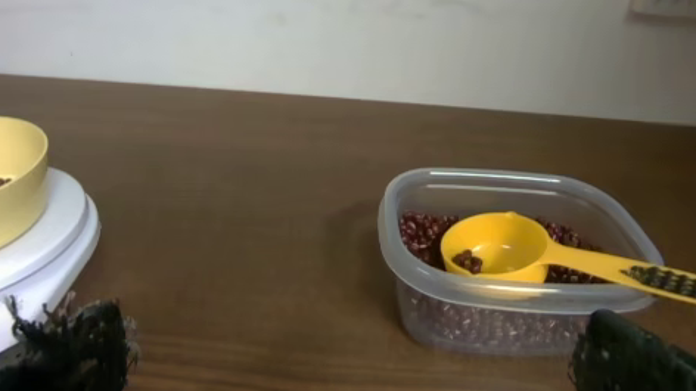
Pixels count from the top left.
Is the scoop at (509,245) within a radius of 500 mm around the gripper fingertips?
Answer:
yes
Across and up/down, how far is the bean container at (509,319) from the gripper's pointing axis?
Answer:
83 mm to the right, 121 mm down
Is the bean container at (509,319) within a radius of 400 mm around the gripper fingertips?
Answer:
yes
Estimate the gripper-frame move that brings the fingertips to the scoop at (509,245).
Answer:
98 mm to the right, 112 mm down, 188 mm forward
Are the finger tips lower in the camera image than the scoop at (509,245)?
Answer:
yes
